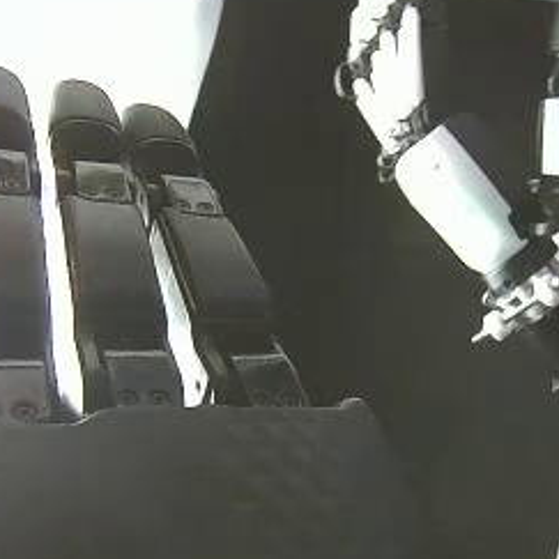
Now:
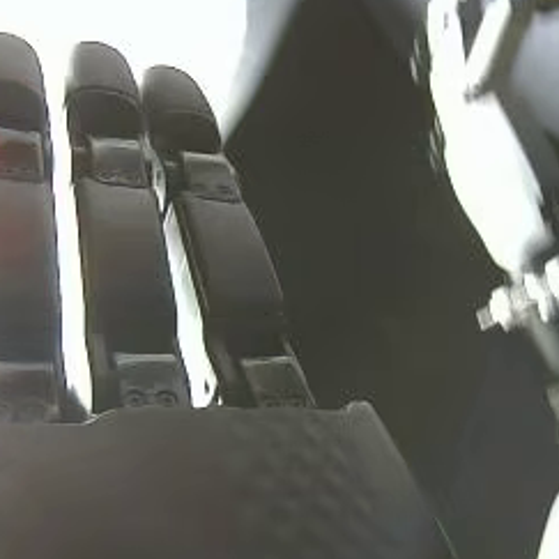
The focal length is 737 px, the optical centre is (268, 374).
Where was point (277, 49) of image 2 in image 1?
out of view
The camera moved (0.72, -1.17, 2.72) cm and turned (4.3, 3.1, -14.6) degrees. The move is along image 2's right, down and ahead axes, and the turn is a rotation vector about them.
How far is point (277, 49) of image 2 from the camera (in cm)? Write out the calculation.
Match in image 1: out of view, so can't triangulate
Depth ≈ 63.6 cm
